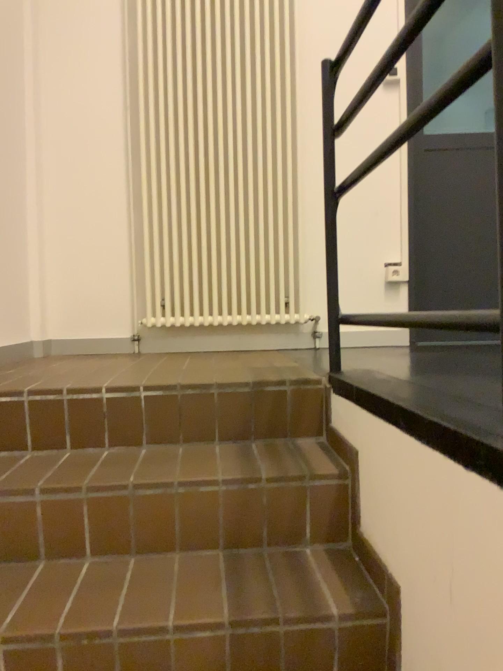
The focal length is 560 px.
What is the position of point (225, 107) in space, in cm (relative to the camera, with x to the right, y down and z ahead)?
(-12, -104, 263)

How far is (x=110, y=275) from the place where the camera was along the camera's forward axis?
277 centimetres

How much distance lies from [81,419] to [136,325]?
1.24m

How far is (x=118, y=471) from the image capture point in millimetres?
1363

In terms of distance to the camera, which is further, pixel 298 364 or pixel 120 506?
pixel 298 364

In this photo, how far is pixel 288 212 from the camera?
2.69 meters

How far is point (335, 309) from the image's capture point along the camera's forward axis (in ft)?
5.28

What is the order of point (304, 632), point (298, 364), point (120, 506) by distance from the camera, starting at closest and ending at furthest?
point (304, 632) → point (120, 506) → point (298, 364)

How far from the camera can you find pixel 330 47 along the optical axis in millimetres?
2656

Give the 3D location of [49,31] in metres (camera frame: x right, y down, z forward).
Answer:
(-0.98, -1.45, 2.73)

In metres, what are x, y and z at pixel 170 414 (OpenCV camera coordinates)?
(-0.23, 0.25, 1.59)

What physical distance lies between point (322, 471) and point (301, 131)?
1.82 metres

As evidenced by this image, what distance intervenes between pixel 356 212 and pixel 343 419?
1.47 m

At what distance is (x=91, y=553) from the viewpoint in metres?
1.31

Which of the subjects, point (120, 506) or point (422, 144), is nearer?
point (120, 506)

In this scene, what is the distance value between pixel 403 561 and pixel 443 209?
215 centimetres

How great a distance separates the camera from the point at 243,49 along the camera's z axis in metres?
2.62

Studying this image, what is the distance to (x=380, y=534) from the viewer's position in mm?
1152

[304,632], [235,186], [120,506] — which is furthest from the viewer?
[235,186]

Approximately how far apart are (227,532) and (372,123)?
2209 millimetres

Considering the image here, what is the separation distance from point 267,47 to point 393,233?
3.48 feet

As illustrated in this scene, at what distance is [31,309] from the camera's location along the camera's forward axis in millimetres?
2457

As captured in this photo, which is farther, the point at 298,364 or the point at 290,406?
the point at 298,364
